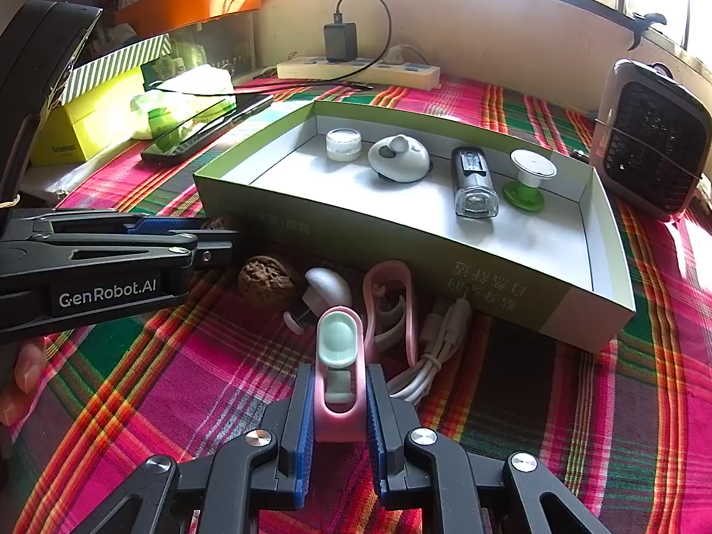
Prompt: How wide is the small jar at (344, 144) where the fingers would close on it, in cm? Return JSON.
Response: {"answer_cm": 2.7}

